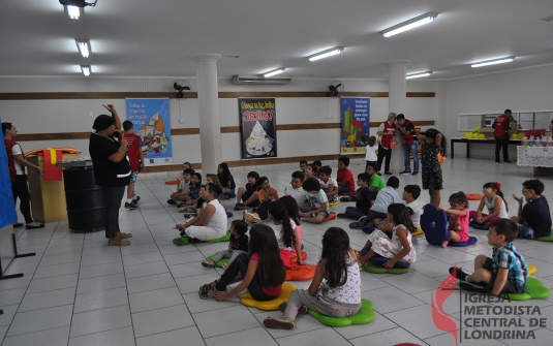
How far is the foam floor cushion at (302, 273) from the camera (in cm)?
385.7
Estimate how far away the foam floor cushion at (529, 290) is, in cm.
323.8
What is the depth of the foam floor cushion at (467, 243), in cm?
473.0
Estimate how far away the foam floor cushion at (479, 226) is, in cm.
545.3
